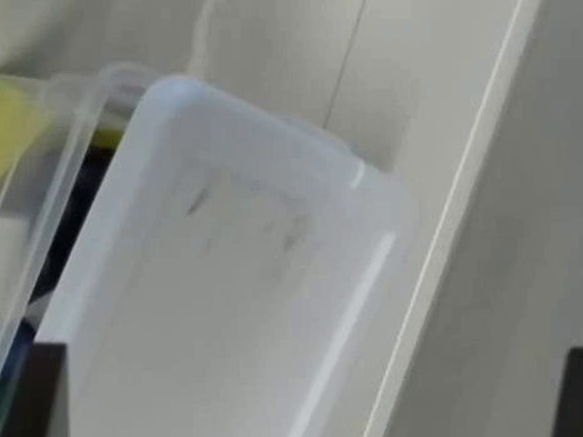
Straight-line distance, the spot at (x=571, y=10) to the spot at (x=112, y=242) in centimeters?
Close to 31.1 cm.

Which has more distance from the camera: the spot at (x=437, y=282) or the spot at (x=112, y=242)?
That would be the spot at (x=437, y=282).

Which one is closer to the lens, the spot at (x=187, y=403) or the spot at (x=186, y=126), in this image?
The spot at (x=186, y=126), I think.

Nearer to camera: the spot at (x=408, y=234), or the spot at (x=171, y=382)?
The spot at (x=171, y=382) is nearer the lens.

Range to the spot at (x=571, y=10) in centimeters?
Maybe 53.2 cm.

